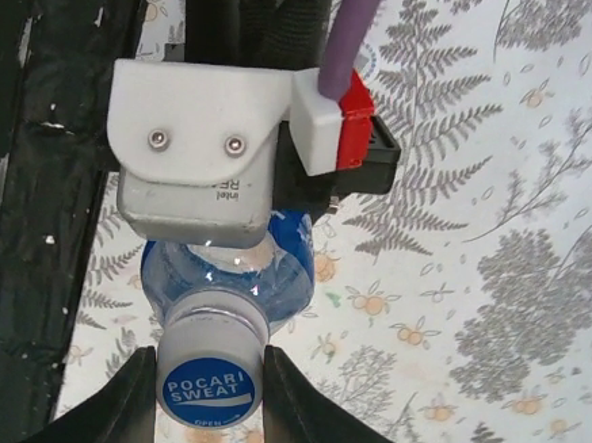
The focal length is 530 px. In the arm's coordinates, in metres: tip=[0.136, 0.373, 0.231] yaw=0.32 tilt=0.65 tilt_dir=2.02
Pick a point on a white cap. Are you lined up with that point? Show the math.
White cap: pixel (214, 338)
Going straight down, the gripper lands at: (212, 358)
Offset right in the image ≈ 0.001 m
Offset up in the image ≈ 0.009 m
Image right, in the arm's axes = (cos(yaw), sin(yaw)) = (cos(0.32), sin(0.32)) = (0.949, 0.315)
Image up, in the arm's axes = (-sin(yaw), cos(yaw)) = (-0.315, 0.949)
Move = offset right × image right + offset up × image up = 0.001 × (0.949, 0.315) + 0.009 × (-0.315, 0.949) = (-0.002, 0.009) m
New position = tip + move = (0.136, 0.373) + (-0.002, 0.009) = (0.134, 0.382) m
Length of the move = √((-0.002)² + 0.009²) = 0.009 m
Lined up (within 0.02 m)? 0.009 < 0.02, so yes
